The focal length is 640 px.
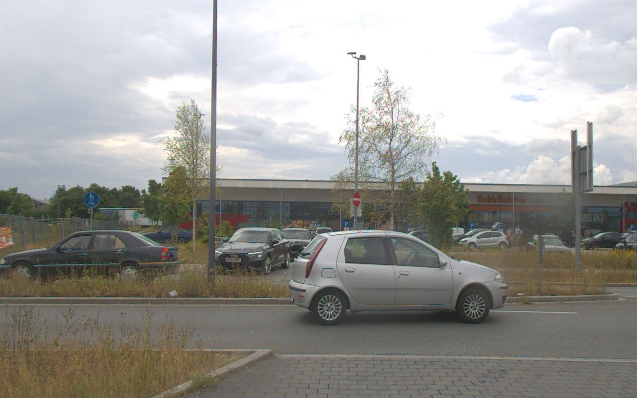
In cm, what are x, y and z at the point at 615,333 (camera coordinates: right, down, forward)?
(461, 199, 975)

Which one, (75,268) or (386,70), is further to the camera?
(386,70)

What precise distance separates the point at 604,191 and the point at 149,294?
67.3 metres

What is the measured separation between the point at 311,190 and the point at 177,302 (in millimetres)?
60402

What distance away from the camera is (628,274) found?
780 inches

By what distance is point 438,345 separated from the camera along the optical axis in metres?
8.70

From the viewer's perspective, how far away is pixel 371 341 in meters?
8.99

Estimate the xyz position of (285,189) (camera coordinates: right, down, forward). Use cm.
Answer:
(-367, -105, 7060)

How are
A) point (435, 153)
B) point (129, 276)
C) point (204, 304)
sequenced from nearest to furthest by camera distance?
point (204, 304), point (129, 276), point (435, 153)

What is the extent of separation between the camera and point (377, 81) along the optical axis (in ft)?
93.4

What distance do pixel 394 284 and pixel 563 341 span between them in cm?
270

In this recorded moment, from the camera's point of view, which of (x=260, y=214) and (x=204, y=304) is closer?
(x=204, y=304)

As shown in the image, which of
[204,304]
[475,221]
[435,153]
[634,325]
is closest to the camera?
[634,325]

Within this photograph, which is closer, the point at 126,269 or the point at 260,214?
the point at 126,269

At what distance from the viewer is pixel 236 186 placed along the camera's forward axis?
6807 centimetres

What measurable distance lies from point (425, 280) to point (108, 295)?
6.55m

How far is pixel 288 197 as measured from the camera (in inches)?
2866

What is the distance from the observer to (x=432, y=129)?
27445 mm

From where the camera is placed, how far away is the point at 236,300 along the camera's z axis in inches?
494

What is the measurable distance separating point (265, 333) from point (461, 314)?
334 cm

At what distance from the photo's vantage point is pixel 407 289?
34.0 feet

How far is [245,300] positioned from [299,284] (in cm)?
273

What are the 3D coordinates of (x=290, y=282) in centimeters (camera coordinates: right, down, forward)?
(-44, 127, 1020)
